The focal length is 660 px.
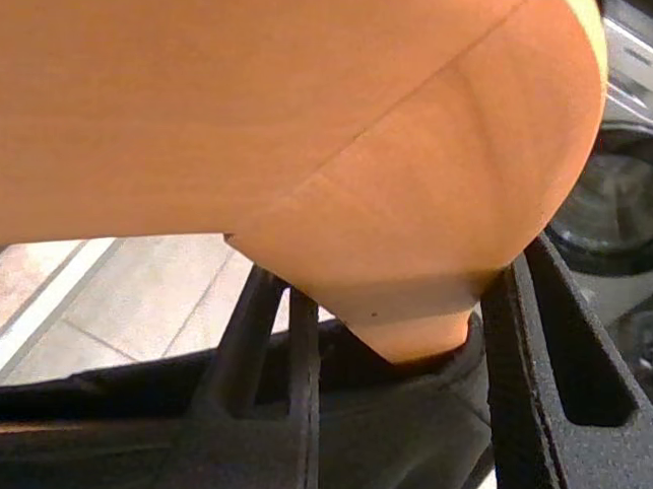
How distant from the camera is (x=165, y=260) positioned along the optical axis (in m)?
1.652

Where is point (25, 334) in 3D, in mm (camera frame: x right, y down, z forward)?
(-598, 180, 1332)

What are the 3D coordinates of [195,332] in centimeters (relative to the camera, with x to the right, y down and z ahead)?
(-30.7, 20.7, 157.1)

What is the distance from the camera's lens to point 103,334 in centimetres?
148.9

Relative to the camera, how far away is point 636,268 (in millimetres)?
1624

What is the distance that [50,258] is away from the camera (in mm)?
1224

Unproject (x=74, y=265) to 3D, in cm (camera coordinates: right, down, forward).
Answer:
(-53.6, 4.5, 142.8)

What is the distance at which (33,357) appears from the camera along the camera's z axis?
1402mm

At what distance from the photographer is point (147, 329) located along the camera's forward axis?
1535mm

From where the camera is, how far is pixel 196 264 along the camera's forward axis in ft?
5.499

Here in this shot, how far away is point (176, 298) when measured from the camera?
1605 mm

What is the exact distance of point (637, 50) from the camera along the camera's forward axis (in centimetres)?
133.0
